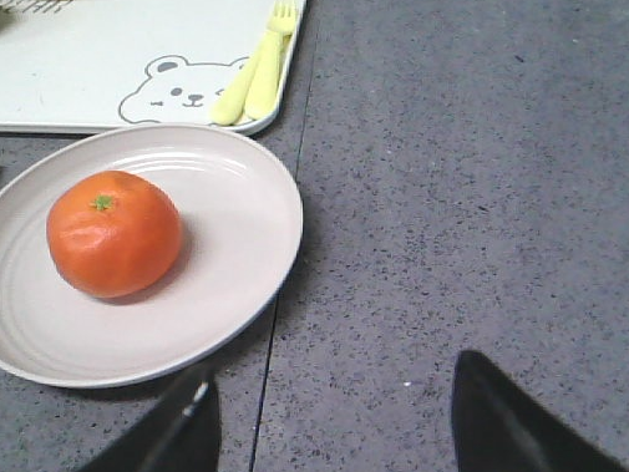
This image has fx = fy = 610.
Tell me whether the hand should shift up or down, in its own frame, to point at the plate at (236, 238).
down
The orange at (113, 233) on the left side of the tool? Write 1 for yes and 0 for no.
1
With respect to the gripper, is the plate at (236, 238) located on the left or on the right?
left
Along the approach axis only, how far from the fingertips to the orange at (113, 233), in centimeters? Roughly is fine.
21 cm
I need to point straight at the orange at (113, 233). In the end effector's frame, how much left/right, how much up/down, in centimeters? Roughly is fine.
12 cm left, 4 cm down
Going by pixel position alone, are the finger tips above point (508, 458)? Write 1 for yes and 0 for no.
1
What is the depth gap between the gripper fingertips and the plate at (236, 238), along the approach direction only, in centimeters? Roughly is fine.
25 cm
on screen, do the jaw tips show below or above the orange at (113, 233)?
below
